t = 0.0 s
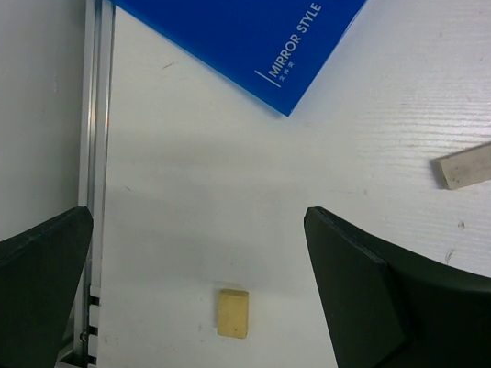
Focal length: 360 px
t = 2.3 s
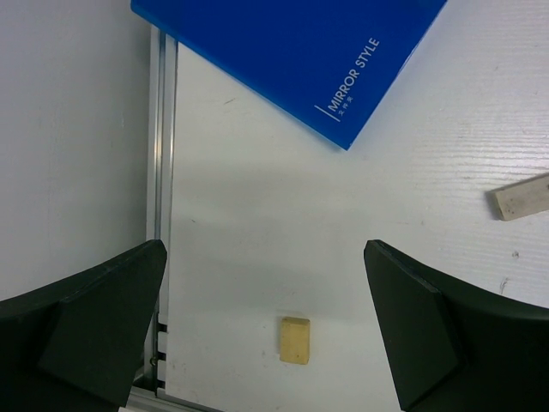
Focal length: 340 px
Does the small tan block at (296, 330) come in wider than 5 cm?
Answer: No.
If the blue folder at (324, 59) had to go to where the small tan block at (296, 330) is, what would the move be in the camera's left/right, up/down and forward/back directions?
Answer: Left: 1.8 cm, down: 19.6 cm and forward: 2.5 cm.
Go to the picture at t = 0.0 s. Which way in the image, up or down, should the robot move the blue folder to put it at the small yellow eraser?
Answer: Down.
